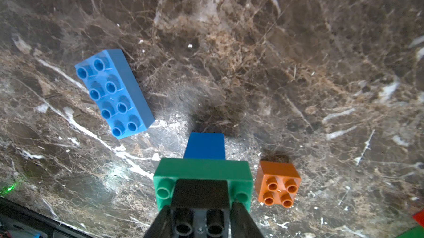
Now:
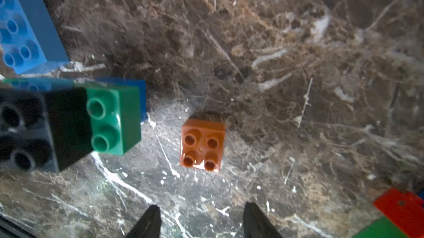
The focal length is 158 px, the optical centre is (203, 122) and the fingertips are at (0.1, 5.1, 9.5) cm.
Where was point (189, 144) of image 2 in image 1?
[272, 190]
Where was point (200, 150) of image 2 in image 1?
[277, 191]
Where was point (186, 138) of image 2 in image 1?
[270, 185]
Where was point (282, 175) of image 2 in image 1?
[337, 198]
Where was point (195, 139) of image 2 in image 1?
[277, 186]
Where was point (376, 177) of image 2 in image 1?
[418, 198]
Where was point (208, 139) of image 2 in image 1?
[288, 186]
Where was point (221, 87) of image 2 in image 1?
[292, 137]
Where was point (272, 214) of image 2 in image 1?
[325, 226]
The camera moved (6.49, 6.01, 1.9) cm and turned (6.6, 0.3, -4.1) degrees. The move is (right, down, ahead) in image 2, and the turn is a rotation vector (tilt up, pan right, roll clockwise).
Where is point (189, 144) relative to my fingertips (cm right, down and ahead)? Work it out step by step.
In image 1: (272, 190)
Lens distortion: small
Corrected for the turn = (272, 190) rotated by (-6.6, -0.3, 4.1) degrees = (269, 218)
Shift in x = 269 − 189 = 80 px
Pixels from centre = 269 − 203 = 66 px
Depth = (focal length × move right − pixels from centre × move ahead) / shift = (158 × 6.49 − 66 × 1.9) / 80 = (1025.42 − 125.4) / 80 = 900.02 / 80 = 11.3 cm
Right of the camera = (x − centre x) × depth / focal length = (189 − 203) × 11.3 / 158 = -1.0 cm
Down from the camera = (y − centre y) × depth / focal length = (144 − 122) × 11.3 / 158 = 1.6 cm
From the fingertips = (right, down, depth) − fingertips = (-1.0, 1.6, 11.3) − (0.1, 5.1, 9.5) = (-1.1, -3.5, 1.8) cm
Between the fingers? no
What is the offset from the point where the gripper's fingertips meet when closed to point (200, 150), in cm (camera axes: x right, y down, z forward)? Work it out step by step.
In image 1: (277, 191)
Lens distortion: small
Corrected for the turn = (277, 191) rotated by (-6.6, -0.3, 4.1) degrees = (274, 219)
Shift in x = 274 − 200 = 74 px
Pixels from centre = 274 − 203 = 71 px
Depth = (focal length × move right − pixels from centre × move ahead) / shift = (158 × 6.49 − 71 × 1.9) / 74 = (1025.42 − 134.9) / 74 = 890.52 / 74 = 12.0 cm
Right of the camera = (x − centre x) × depth / focal length = (200 − 203) × 12.0 / 158 = -0.2 cm
Down from the camera = (y − centre y) × depth / focal length = (150 − 122) × 12.0 / 158 = 2.1 cm
From the fingertips = (right, down, depth) − fingertips = (-0.2, 2.1, 12.0) − (0.1, 5.1, 9.5) = (-0.3, -3.0, 2.5) cm
Between the fingers? no
